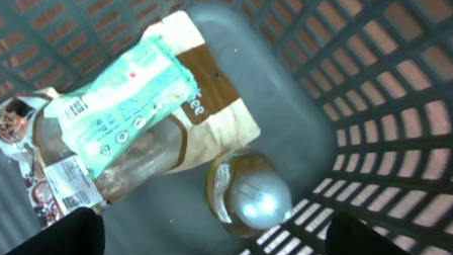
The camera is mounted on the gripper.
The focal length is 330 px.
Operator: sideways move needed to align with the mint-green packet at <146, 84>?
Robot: 5.7 centimetres left.
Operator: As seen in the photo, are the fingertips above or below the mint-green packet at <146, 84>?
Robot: Below.
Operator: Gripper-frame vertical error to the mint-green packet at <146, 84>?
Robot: 3.5 centimetres down.
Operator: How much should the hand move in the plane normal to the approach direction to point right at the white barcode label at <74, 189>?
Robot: 12.1 centimetres left, 11.8 centimetres down.
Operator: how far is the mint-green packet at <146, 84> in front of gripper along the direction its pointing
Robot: 19.8 centimetres.
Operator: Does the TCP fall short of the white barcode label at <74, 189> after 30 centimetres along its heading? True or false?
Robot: False.
